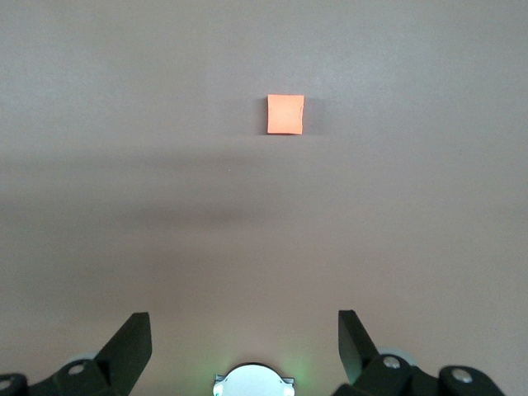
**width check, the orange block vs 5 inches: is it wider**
No.

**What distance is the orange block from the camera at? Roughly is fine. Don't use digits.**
Twenty-one inches.

